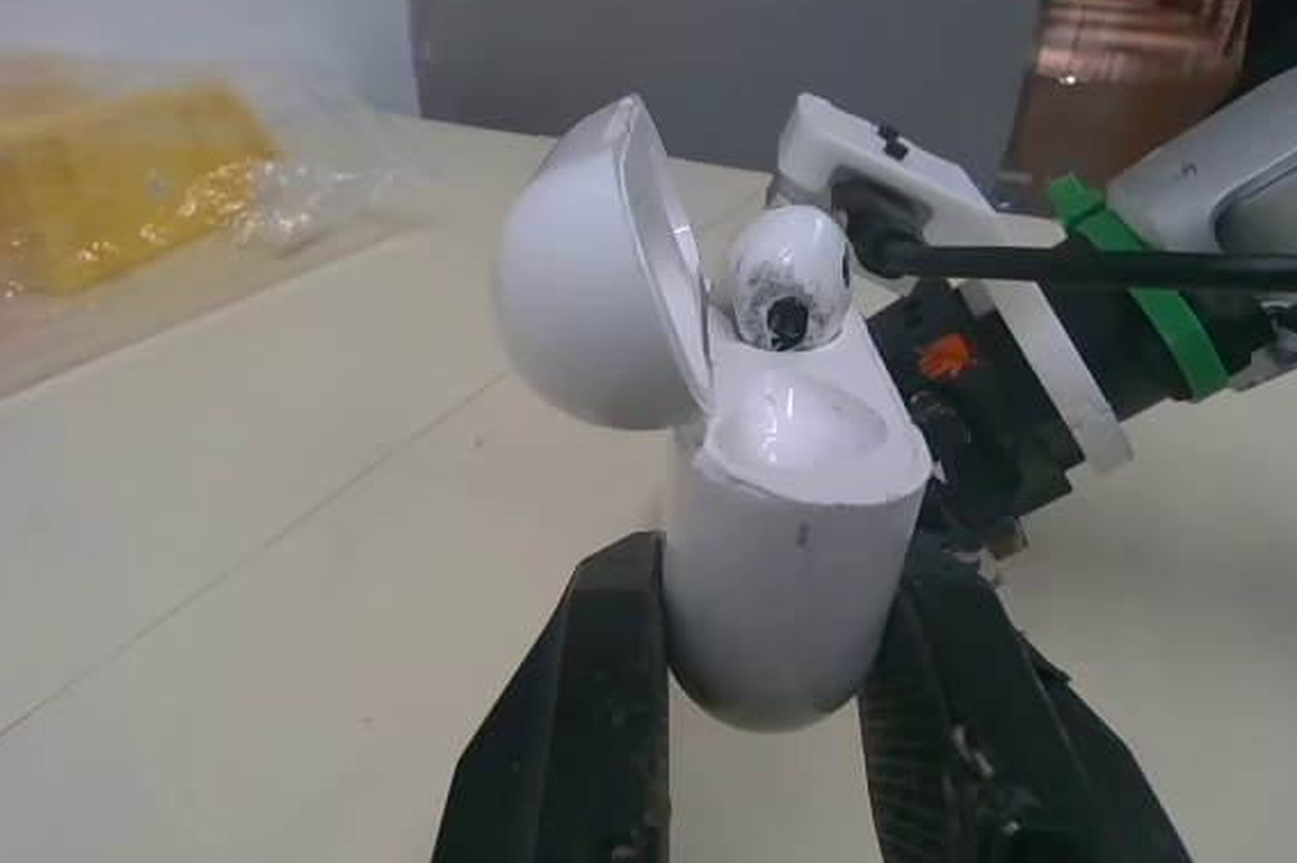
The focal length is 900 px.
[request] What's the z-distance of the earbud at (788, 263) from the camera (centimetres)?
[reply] 7.9 cm
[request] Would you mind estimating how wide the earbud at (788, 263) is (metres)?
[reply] 0.011 m
